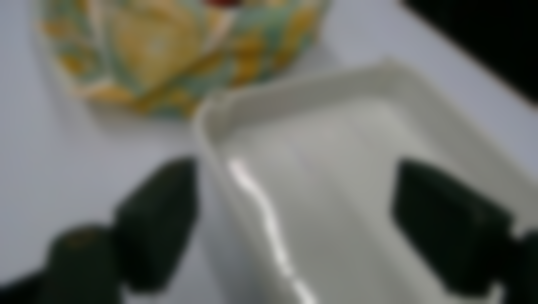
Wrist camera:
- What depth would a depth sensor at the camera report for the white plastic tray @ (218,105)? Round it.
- 17 cm
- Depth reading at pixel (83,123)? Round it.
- 19 cm
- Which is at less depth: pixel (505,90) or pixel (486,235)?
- pixel (486,235)
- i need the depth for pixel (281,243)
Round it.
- 17 cm
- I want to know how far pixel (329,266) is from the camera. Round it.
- 17 cm
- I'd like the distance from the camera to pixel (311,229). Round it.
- 18 cm
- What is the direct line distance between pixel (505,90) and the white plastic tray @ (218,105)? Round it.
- 38 cm
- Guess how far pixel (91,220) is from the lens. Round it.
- 15 cm
